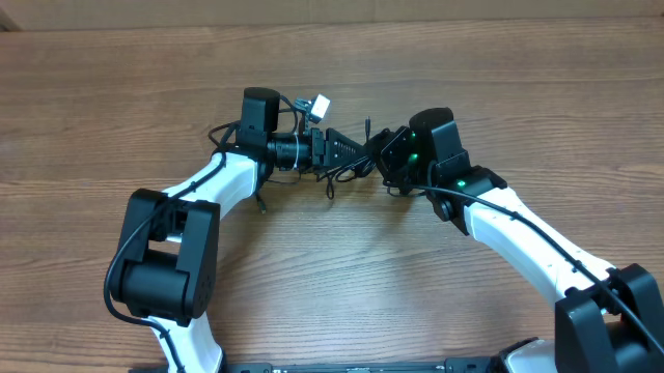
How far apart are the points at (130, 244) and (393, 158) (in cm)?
41.3
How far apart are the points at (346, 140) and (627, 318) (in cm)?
46.9
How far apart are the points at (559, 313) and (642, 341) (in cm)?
8.9
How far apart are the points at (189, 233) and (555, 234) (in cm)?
38.6
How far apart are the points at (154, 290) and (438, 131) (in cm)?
39.0
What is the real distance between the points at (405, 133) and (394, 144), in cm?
2.5
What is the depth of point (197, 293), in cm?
48.6
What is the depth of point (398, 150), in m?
0.748
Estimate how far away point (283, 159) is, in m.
0.776
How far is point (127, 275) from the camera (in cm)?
48.7
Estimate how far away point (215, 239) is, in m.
0.508
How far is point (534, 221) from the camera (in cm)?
53.1
